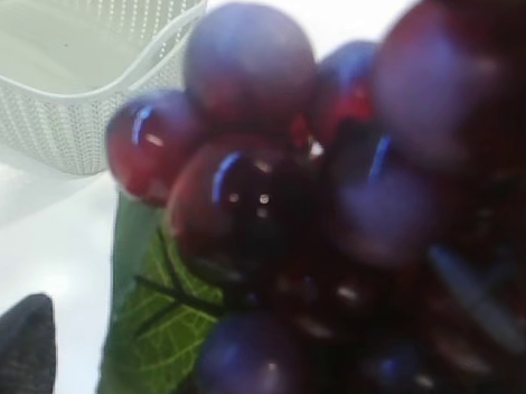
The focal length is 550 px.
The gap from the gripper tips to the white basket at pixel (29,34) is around 37.3cm.
